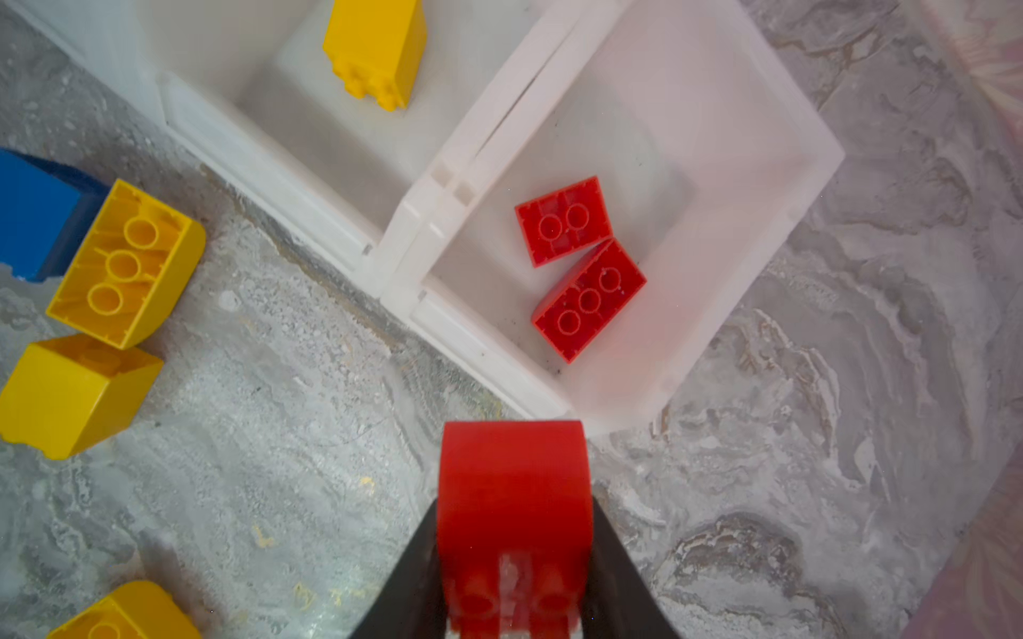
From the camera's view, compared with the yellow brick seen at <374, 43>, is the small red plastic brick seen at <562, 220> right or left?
Right.

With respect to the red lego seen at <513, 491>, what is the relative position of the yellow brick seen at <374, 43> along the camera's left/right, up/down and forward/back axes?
Left by 6.0 centimeters, up by 14.3 centimeters, forward by 8.4 centimeters.

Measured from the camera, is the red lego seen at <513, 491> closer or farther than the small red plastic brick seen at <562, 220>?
Closer.

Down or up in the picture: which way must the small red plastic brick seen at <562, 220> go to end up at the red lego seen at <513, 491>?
Down.

